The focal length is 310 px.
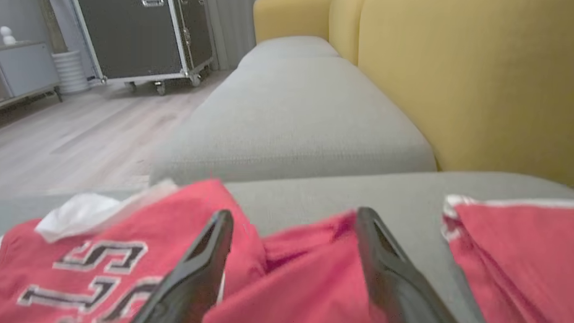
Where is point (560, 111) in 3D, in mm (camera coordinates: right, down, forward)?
(410, -76, 449)

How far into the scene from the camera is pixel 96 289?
8.05 inches

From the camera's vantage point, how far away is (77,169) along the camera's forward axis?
137.2 centimetres

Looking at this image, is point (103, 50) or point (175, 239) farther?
point (103, 50)

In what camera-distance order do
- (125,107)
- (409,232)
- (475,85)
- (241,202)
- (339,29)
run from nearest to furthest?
(409,232), (241,202), (475,85), (339,29), (125,107)

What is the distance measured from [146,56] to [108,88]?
881 mm

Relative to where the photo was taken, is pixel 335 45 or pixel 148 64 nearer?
pixel 335 45

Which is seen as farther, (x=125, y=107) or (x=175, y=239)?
(x=125, y=107)

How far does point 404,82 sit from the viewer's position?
2.646ft

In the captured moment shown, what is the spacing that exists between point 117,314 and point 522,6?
0.575 metres

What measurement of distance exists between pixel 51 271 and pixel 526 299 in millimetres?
311

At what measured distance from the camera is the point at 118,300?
190mm

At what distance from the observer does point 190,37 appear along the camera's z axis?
265.0 centimetres

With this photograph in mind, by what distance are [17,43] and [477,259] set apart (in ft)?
10.045

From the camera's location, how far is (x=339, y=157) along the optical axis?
54.4cm

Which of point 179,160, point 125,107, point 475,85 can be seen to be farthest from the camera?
point 125,107

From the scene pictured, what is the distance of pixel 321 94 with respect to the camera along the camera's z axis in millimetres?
803

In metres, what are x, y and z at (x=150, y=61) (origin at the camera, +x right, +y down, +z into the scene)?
(-1.071, -0.780, 2.483)

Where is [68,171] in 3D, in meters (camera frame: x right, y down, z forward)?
(-0.985, 0.043, 1.366)

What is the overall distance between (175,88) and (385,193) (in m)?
2.770

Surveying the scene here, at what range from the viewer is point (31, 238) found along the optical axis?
0.248m

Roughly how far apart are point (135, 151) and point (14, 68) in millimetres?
1516

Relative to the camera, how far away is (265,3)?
2582 mm
